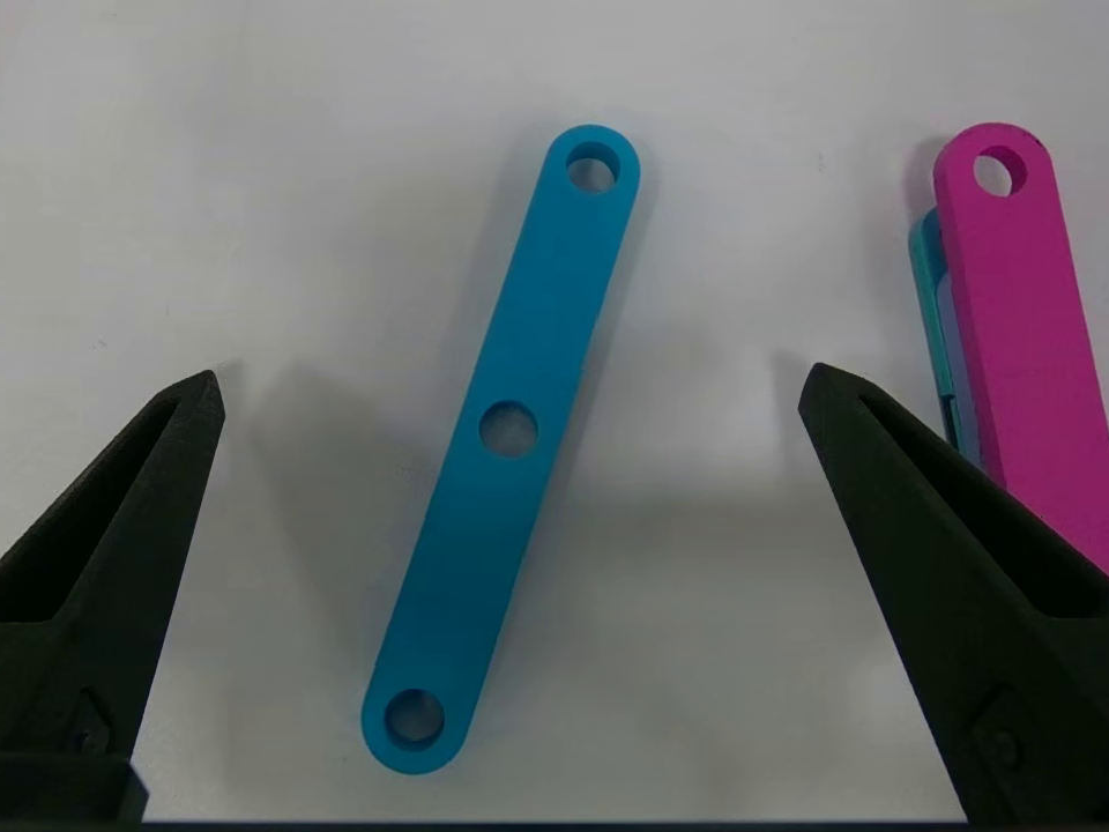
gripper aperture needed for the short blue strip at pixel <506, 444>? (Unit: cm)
2cm
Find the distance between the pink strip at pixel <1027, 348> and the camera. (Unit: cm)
13cm
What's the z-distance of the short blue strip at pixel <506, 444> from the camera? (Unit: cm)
14cm
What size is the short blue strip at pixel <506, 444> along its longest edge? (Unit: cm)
12cm
